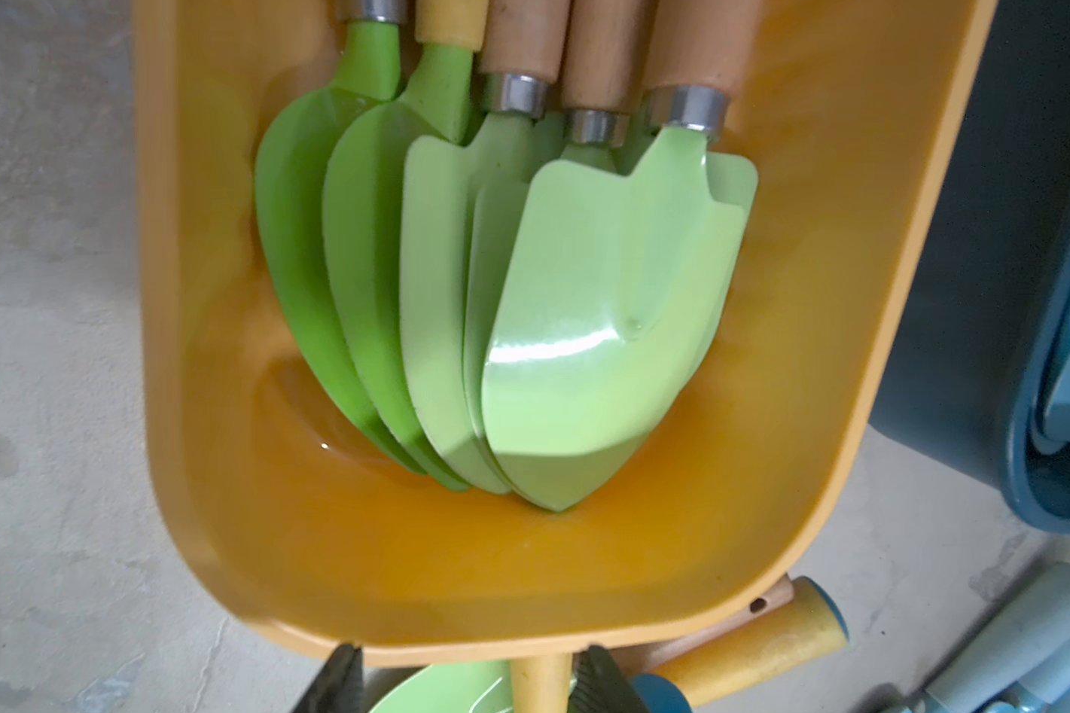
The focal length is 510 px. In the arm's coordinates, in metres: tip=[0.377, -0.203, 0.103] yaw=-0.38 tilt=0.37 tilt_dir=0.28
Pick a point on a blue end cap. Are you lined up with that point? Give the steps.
Blue end cap: at (667, 702)
Going straight down, the gripper lands at: (431, 530)
Offset right in the picture: about 0.078 m
Offset up in the picture: about -0.068 m
Picture right, in the arm's axes = (cos(yaw), sin(yaw)) = (cos(-0.38), sin(-0.38)) = (0.929, -0.371)
Picture up, in the arm's axes = (-sin(yaw), cos(yaw)) = (0.371, 0.929)
Move = offset right * picture right + offset up * picture up = 0.078 * (0.929, -0.371) + (-0.068) * (0.371, 0.929) = (0.047, -0.092) m
Goal = tip + move = (0.377, -0.203) + (0.047, -0.092) = (0.424, -0.295) m
Length of the move = sqrt(0.047^2 + (-0.092)^2) = 0.103 m
Lined up (within 0.02 m)? 0.103 >= 0.02, so no
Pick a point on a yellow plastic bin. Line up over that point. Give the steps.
Yellow plastic bin: at (868, 131)
Going straight down, the gripper lands at: (431, 530)
Offset right in the picture: about 0.105 m
Offset up in the picture: about 0.098 m
Picture right, in the arm's axes = (cos(yaw), sin(yaw)) = (cos(-0.38), sin(-0.38)) = (0.929, -0.371)
Picture up, in the arm's axes = (-sin(yaw), cos(yaw)) = (0.371, 0.929)
Move = offset right * picture right + offset up * picture up = 0.105 * (0.929, -0.371) + 0.098 * (0.371, 0.929) = (0.134, 0.052) m
Goal = tip + move = (0.377, -0.203) + (0.134, 0.052) = (0.511, -0.151) m
Length of the move = sqrt(0.134^2 + 0.052^2) = 0.144 m
Lined up before the move (within 0.02 m)? 0.144 >= 0.02, so no
